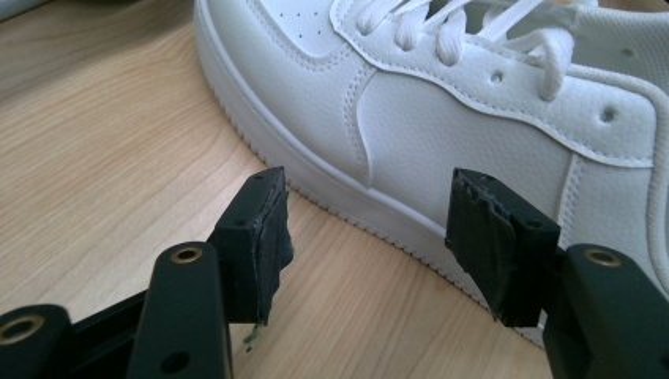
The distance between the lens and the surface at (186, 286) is 6 centimeters.
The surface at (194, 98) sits 17 centimeters from the camera.
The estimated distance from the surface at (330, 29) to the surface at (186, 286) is 11 centimeters.
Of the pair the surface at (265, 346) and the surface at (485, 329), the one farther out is the surface at (485, 329).
